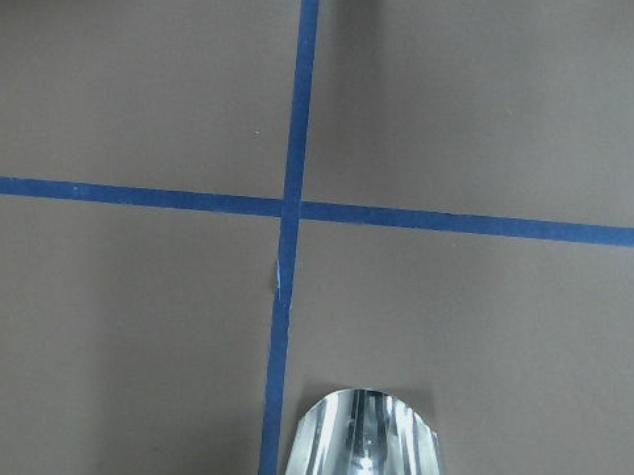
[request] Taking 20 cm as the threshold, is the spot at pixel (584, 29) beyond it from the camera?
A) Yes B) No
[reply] A)
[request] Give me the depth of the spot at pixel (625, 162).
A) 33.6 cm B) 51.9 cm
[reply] A)
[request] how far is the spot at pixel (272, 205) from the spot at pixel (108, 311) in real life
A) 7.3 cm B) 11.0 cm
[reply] B)
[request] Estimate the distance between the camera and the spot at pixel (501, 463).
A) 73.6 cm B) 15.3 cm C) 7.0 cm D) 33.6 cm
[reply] D)
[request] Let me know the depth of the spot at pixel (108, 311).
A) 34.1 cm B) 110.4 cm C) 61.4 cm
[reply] A)
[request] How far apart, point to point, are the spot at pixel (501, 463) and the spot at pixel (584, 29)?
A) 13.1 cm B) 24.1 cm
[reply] B)
